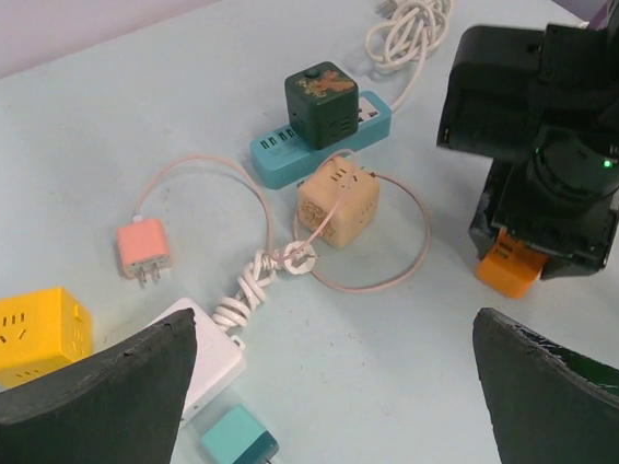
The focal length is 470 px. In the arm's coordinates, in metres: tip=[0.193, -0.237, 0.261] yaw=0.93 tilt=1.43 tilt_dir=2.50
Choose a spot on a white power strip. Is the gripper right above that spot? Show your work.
White power strip: at (221, 361)
Where the gripper would land: (326, 460)
Gap right in the picture ≈ -0.084 m
Gap up in the picture ≈ 0.067 m
Picture right, in the arm's axes = (cos(yaw), sin(yaw)) = (cos(0.93), sin(0.93)) = (0.598, 0.802)
Picture up, in the arm's axes = (-sin(yaw), cos(yaw)) = (-0.802, 0.598)
Move = gap right * picture right + gap up * picture up = -0.084 * (0.598, 0.802) + 0.067 * (-0.802, 0.598) = (-0.104, -0.027) m
Goal = tip + move = (0.193, -0.237) + (-0.104, -0.027) = (0.089, -0.264) m
Length of the move = sqrt((-0.104)^2 + (-0.027)^2) = 0.107 m
Lined up (within 0.02 m)? 0.107 >= 0.02, so no
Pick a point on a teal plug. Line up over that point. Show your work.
Teal plug: at (241, 443)
Where the gripper would land: (326, 460)
Gap right in the picture ≈ -0.063 m
Gap up in the picture ≈ 0.007 m
Picture right, in the arm's axes = (cos(yaw), sin(yaw)) = (cos(0.93), sin(0.93)) = (0.598, 0.802)
Picture up, in the arm's axes = (-sin(yaw), cos(yaw)) = (-0.802, 0.598)
Move = gap right * picture right + gap up * picture up = -0.063 * (0.598, 0.802) + 0.007 * (-0.802, 0.598) = (-0.043, -0.046) m
Goal = tip + move = (0.193, -0.237) + (-0.043, -0.046) = (0.150, -0.283) m
Length of the move = sqrt((-0.043)^2 + (-0.046)^2) = 0.063 m
Lined up before the move (within 0.02 m)? 0.063 >= 0.02, so no
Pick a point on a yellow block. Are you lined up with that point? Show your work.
Yellow block: at (34, 331)
Where the gripper would land: (326, 460)
Gap right in the picture ≈ -0.220 m
Gap up in the picture ≈ 0.078 m
Picture right, in the arm's axes = (cos(yaw), sin(yaw)) = (cos(0.93), sin(0.93)) = (0.598, 0.802)
Picture up, in the arm's axes = (-sin(yaw), cos(yaw)) = (-0.802, 0.598)
Move = gap right * picture right + gap up * picture up = -0.220 * (0.598, 0.802) + 0.078 * (-0.802, 0.598) = (-0.194, -0.130) m
Goal = tip + move = (0.193, -0.237) + (-0.194, -0.130) = (-0.001, -0.367) m
Length of the move = sqrt((-0.194)^2 + (-0.130)^2) = 0.234 m
Lined up (within 0.02 m)? 0.234 >= 0.02, so no
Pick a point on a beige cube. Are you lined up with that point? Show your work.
Beige cube: at (334, 180)
Where the gripper would land: (326, 460)
Gap right in the picture ≈ 0.003 m
Gap up in the picture ≈ 0.230 m
Picture right, in the arm's axes = (cos(yaw), sin(yaw)) = (cos(0.93), sin(0.93)) = (0.598, 0.802)
Picture up, in the arm's axes = (-sin(yaw), cos(yaw)) = (-0.802, 0.598)
Move = gap right * picture right + gap up * picture up = 0.003 * (0.598, 0.802) + 0.230 * (-0.802, 0.598) = (-0.183, 0.140) m
Goal = tip + move = (0.193, -0.237) + (-0.183, 0.140) = (0.010, -0.097) m
Length of the move = sqrt((-0.183)^2 + 0.140^2) = 0.230 m
Lined up (within 0.02 m)? 0.230 >= 0.02, so no
